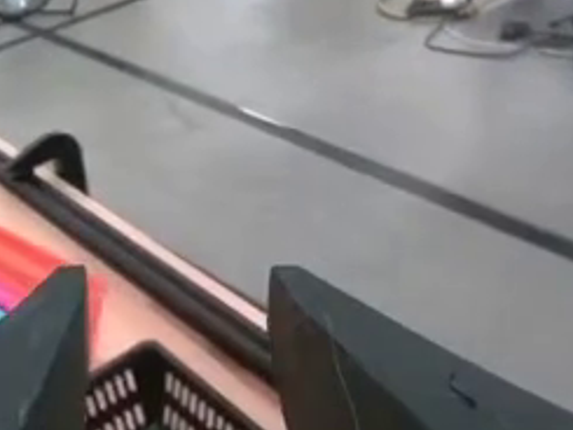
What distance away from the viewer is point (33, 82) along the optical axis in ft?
9.386

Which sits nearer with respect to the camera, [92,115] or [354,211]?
[354,211]

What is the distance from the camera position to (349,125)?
2.560m

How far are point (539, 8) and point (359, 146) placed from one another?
4.607ft

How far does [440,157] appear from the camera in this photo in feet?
7.855

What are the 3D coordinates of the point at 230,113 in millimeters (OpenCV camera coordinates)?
(-197, -350, 2622)

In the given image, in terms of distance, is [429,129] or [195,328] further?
[429,129]

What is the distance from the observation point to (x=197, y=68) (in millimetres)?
2945

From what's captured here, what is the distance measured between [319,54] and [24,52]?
1.250m

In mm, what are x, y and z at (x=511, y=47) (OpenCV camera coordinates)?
(817, -636, 3074)

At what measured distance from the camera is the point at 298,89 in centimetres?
277.7

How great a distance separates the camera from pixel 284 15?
3407mm

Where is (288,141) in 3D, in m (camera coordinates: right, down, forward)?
(-0.002, -0.236, 2.470)

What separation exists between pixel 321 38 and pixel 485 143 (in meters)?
0.974

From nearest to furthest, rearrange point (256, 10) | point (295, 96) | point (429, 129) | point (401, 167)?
point (401, 167) < point (429, 129) < point (295, 96) < point (256, 10)

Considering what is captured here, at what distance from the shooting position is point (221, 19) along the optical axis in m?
3.372

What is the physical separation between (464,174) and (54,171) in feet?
5.860

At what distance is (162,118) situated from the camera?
2.610m

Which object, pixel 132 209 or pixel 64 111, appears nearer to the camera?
pixel 132 209

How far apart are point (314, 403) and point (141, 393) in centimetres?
36.4

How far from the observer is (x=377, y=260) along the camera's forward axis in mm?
1979

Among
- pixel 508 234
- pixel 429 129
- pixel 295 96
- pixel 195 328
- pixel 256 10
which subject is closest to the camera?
pixel 195 328

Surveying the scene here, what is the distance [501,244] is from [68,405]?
2.034 meters
